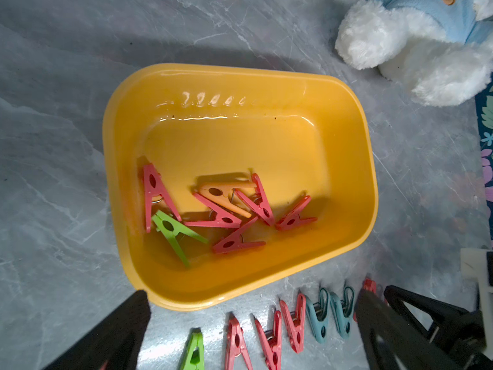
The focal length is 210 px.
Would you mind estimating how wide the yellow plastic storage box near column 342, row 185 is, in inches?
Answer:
Around 6.6 inches across.
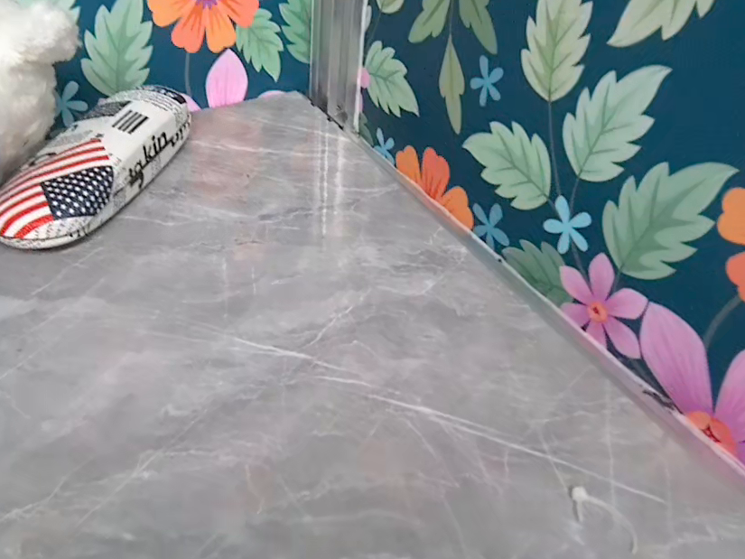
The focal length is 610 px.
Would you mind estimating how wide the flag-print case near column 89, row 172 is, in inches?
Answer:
Around 2.3 inches across.
